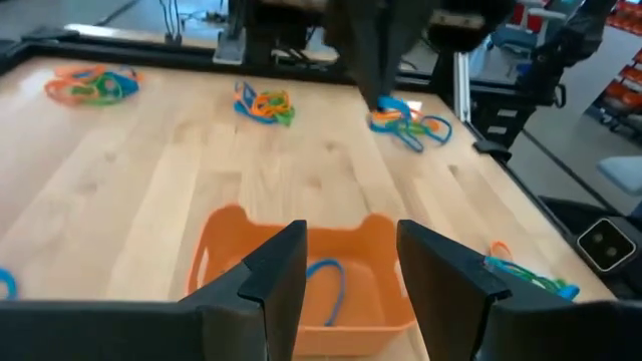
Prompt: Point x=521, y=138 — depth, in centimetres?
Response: about 247 centimetres

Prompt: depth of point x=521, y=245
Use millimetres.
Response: about 356 millimetres

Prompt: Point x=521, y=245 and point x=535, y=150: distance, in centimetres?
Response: about 242 centimetres

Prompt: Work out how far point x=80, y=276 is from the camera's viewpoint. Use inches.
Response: about 10 inches

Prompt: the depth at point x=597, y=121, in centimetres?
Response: about 301 centimetres

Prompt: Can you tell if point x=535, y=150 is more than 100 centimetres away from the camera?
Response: yes

